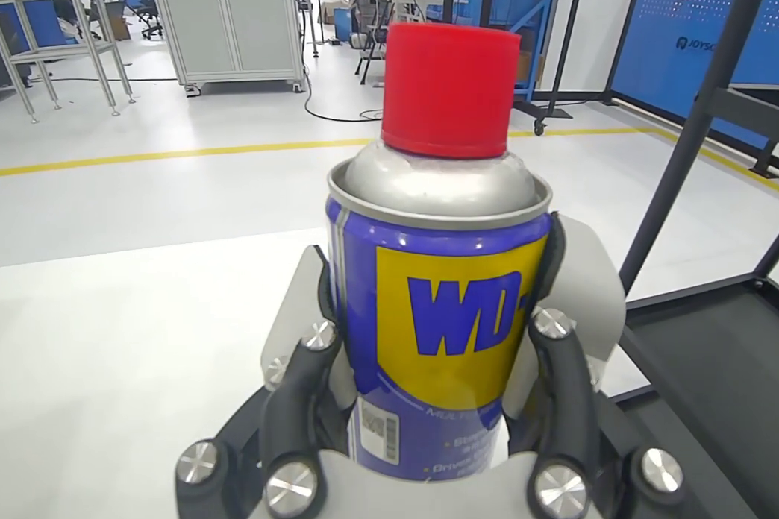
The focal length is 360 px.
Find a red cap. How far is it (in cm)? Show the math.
Position in the image: (451, 78)
Edge pixels: (442, 156), (455, 25)
Size in pixels = sqrt((455 - 442)^2 + (156 - 25)^2) = 132 px
Physical size: about 2.7 cm
Distance from the camera = focal length * physical size / size in pixels = 360 * 2.7 / 132 = 7.4 cm
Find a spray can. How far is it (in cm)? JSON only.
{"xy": [438, 220], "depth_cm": 7.6}
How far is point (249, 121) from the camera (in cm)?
246.9
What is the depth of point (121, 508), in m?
0.16
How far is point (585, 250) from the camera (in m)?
0.09
